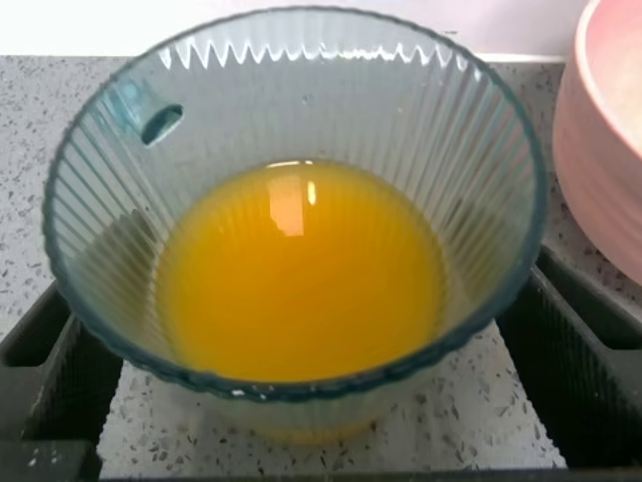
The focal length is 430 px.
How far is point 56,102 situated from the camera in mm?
245

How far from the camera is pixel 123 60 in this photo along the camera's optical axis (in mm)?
266

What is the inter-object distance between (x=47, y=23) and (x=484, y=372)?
1.026ft

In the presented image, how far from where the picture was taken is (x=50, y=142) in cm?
22.7

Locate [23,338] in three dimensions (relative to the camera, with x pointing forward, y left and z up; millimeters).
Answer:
(73, 55, -18)

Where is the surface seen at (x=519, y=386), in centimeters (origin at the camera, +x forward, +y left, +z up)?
(15.8, -6.9, -5.1)

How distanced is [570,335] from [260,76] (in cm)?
9.1

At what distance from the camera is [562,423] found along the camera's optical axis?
0.09m

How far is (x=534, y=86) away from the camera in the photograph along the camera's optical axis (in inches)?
9.55

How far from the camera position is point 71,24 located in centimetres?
25.6

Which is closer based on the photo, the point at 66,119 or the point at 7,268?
the point at 7,268

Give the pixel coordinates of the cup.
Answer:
[294,201]

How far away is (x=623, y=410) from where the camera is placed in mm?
74

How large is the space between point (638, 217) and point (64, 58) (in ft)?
1.04

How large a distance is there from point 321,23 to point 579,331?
0.277 feet

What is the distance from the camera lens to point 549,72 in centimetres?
24.8

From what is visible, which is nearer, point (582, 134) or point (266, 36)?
point (266, 36)

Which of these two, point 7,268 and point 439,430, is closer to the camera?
point 439,430
